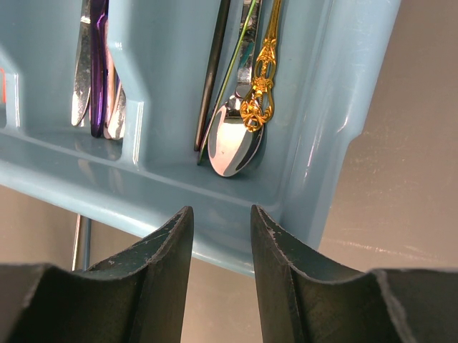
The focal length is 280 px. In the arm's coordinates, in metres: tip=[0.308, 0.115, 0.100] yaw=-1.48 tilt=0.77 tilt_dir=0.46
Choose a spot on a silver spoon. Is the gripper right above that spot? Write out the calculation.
Silver spoon: at (232, 146)
Where the gripper would land: (248, 190)
Gap right in the image ≈ -0.014 m
Gap up in the image ≈ 0.030 m
Image right, in the arm's axes = (cos(yaw), sin(yaw)) = (cos(-1.48), sin(-1.48)) = (0.091, -0.996)
Image up, in the arm's axes = (-sin(yaw), cos(yaw)) = (0.996, 0.091)
Move = gap right × image right + gap up × image up = -0.014 × (0.091, -0.996) + 0.030 × (0.996, 0.091) = (0.029, 0.017) m
New position = tip + move = (0.308, 0.115) + (0.029, 0.017) = (0.337, 0.132) m
Distance to move = √(0.029² + 0.017²) = 0.034 m
Lined up (within 0.02 m)? 0.034 ≥ 0.02, so no
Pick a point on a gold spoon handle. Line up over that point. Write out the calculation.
Gold spoon handle: at (255, 117)
Where the gripper would land: (248, 190)
Gap right in the image ≈ 0.001 m
Gap up in the image ≈ 0.051 m
Image right, in the arm's axes = (cos(yaw), sin(yaw)) = (cos(-1.48), sin(-1.48)) = (0.091, -0.996)
Image up, in the arm's axes = (-sin(yaw), cos(yaw)) = (0.996, 0.091)
Move = gap right × image right + gap up × image up = 0.001 × (0.091, -0.996) + 0.051 × (0.996, 0.091) = (0.051, 0.004) m
New position = tip + move = (0.308, 0.115) + (0.051, 0.004) = (0.359, 0.119) m
Distance to move = √(0.051² + 0.004²) = 0.051 m
Lined up before moving (within 0.02 m)? 0.051 ≥ 0.02, so no
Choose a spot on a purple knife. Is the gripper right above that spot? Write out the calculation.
Purple knife: at (97, 124)
Where the gripper would land: (248, 190)
Gap right in the image ≈ -0.144 m
Gap up in the image ≈ 0.046 m
Image right, in the arm's axes = (cos(yaw), sin(yaw)) = (cos(-1.48), sin(-1.48)) = (0.091, -0.996)
Image up, in the arm's axes = (-sin(yaw), cos(yaw)) = (0.996, 0.091)
Move = gap right × image right + gap up × image up = -0.144 × (0.091, -0.996) + 0.046 × (0.996, 0.091) = (0.033, 0.148) m
New position = tip + move = (0.308, 0.115) + (0.033, 0.148) = (0.341, 0.263) m
Distance to move = √(0.033² + 0.148²) = 0.152 m
Lined up (within 0.02 m)? 0.152 ≥ 0.02, so no
